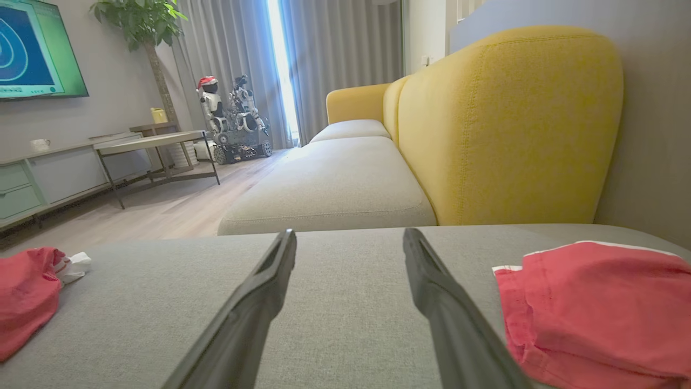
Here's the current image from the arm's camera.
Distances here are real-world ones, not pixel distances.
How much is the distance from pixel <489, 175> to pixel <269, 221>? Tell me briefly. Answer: That's roughly 0.50 meters.
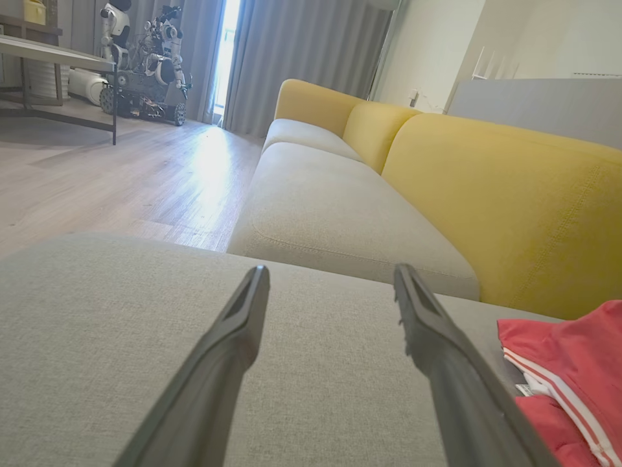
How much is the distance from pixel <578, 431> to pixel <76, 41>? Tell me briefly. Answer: That's roughly 4.19 meters.
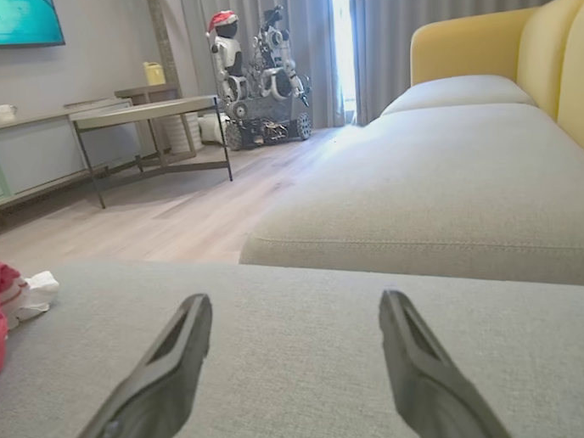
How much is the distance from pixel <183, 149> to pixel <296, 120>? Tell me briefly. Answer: That's roughly 0.92 meters.
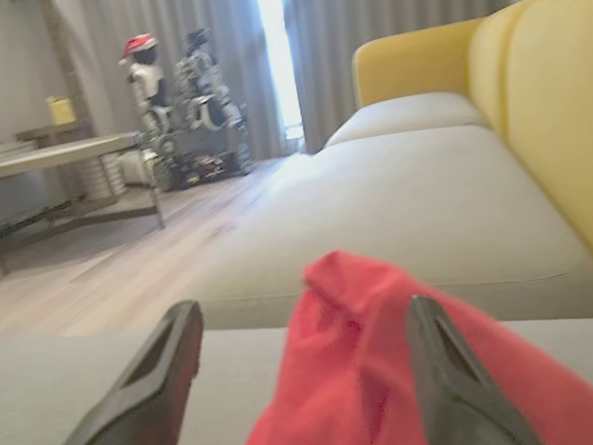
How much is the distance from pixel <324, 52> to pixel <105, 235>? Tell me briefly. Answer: That's roughly 2.06 meters.
